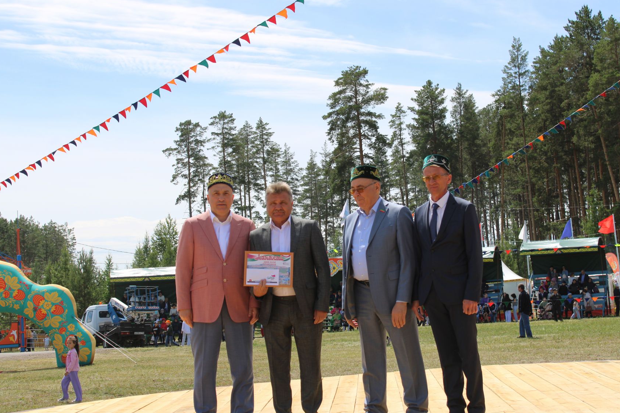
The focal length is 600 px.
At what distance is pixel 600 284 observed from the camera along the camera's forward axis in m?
23.7

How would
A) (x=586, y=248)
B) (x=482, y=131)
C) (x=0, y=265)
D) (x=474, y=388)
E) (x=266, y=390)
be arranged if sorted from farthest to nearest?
(x=482, y=131), (x=586, y=248), (x=0, y=265), (x=266, y=390), (x=474, y=388)

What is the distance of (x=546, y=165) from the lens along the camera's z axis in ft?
137

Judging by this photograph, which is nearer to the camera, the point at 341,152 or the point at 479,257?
the point at 479,257

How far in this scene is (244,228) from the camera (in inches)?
176

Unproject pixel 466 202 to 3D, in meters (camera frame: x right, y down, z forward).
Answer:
(1.10, -0.03, 4.17)

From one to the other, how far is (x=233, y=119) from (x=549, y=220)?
2628 cm

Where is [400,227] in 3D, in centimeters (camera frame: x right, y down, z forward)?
(64, 15, 421)

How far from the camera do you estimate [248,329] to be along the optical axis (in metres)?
4.32

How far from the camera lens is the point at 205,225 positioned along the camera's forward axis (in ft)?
14.2

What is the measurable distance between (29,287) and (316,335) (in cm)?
1147

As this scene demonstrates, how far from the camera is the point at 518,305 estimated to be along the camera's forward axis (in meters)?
14.8

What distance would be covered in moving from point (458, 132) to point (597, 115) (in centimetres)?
1535

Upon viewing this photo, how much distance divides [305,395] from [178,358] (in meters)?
11.5

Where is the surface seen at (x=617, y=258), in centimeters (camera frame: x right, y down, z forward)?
(1306, 221, 2523)

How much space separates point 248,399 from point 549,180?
1869 inches

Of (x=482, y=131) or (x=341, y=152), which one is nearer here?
(x=341, y=152)

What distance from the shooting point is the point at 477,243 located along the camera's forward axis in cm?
408

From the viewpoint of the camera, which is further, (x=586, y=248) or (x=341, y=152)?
(x=341, y=152)

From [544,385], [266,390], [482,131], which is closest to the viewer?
[544,385]

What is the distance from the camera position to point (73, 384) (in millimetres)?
8491

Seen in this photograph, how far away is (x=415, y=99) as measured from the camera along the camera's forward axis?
148ft

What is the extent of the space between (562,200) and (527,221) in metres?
7.22
